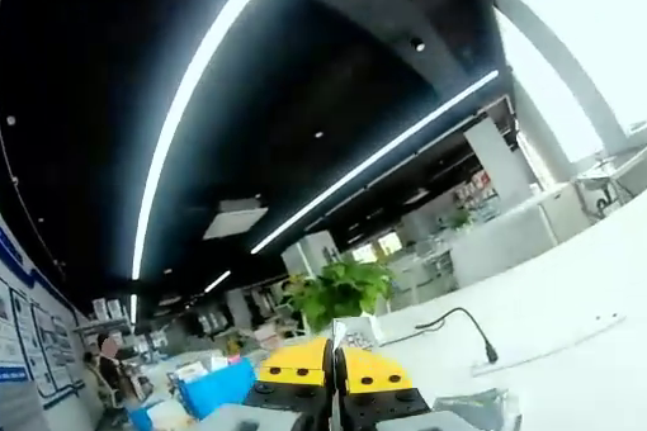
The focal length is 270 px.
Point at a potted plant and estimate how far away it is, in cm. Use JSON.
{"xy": [339, 282], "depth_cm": 81.0}
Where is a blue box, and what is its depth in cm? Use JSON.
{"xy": [211, 389], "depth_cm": 51.9}
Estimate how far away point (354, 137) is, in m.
3.599
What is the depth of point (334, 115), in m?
3.039
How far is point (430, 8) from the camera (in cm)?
194.7
